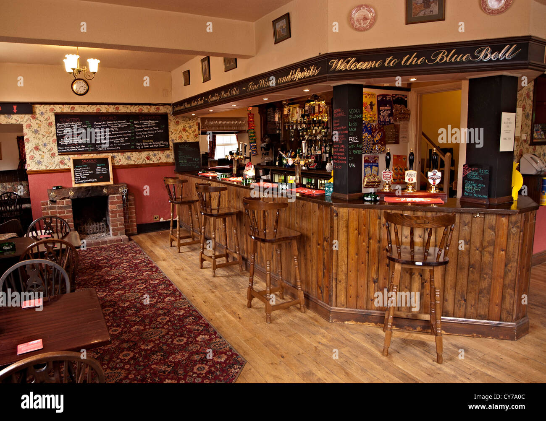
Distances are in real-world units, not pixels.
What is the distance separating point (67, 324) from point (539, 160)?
544 centimetres

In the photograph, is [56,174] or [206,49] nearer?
[206,49]

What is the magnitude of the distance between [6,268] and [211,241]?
3146 mm

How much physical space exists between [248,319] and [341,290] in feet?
3.19

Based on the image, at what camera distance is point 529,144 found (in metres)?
5.13

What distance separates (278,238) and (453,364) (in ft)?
5.98

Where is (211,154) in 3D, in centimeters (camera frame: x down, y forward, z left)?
(-172, 1193, 186)

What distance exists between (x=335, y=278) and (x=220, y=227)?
2.76m

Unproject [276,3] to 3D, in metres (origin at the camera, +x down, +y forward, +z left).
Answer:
(-2.19, 4.16, -0.04)

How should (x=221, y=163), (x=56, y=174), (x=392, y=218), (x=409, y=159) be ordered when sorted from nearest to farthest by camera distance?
(x=392, y=218) < (x=409, y=159) < (x=56, y=174) < (x=221, y=163)

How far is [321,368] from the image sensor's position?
10.0 ft

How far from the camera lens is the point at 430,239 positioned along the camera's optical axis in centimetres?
340

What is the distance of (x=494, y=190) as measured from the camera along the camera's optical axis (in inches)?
136

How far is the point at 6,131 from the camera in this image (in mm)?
8820

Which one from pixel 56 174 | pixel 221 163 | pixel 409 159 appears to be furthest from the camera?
pixel 221 163

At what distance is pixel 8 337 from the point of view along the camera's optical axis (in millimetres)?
2066

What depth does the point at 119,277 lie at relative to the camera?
17.3ft

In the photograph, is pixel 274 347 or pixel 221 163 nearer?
pixel 274 347

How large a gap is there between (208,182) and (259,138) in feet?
14.7

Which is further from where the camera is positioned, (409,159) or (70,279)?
(409,159)

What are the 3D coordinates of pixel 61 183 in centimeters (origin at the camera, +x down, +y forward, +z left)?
(-49, 697, 375)

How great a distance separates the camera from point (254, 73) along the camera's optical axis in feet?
16.0

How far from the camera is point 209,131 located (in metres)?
11.3
